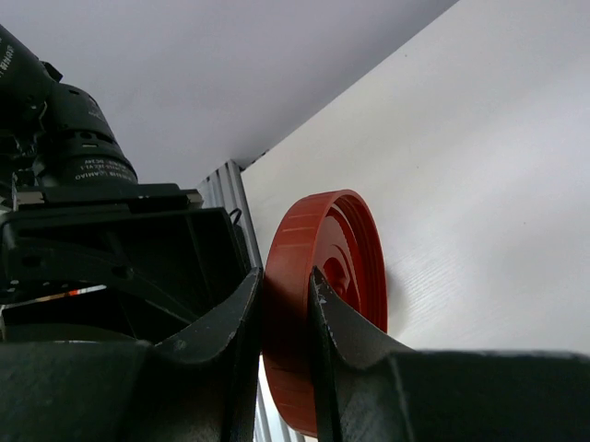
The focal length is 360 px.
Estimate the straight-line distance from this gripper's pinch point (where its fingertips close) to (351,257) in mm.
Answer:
77

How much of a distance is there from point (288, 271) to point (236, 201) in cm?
64.1

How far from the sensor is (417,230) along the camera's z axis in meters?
0.489

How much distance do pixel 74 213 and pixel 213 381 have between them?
5.02 inches

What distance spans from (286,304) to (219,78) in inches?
26.79

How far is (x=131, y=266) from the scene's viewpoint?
0.509 ft

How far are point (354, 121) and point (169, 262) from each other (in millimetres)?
554

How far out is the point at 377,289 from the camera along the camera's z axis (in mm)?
224

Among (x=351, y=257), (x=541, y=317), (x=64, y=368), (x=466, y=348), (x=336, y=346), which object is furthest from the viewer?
(x=466, y=348)

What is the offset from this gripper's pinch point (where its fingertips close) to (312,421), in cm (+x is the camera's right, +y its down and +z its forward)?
(1.0, 5.4, -1.5)

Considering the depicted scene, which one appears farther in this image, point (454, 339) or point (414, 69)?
point (414, 69)

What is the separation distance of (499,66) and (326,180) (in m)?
0.311

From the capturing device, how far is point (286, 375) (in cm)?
12.9

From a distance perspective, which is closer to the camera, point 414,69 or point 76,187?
point 76,187

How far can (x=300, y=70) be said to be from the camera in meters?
0.741

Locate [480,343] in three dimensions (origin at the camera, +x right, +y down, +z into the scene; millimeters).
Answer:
(199, 129, 384)

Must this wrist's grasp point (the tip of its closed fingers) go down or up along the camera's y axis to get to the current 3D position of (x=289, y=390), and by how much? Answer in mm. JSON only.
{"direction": "down", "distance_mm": 41}

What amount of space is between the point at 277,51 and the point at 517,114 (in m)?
0.443

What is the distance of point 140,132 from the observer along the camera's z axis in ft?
2.480

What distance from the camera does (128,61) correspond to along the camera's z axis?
650 millimetres

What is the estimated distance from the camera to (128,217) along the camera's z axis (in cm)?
16.2

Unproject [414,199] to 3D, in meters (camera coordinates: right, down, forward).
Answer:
(0.170, -0.035, 0.513)

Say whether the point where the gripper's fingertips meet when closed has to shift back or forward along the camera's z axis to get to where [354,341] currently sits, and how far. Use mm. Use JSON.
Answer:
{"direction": "back", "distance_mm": 71}

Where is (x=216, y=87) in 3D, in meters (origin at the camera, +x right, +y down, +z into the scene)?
(-0.158, -0.275, 0.725)

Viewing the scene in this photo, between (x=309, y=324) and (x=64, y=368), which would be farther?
(x=309, y=324)

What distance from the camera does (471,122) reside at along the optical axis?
0.512m

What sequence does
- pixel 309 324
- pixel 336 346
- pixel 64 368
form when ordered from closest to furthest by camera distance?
pixel 64 368
pixel 336 346
pixel 309 324
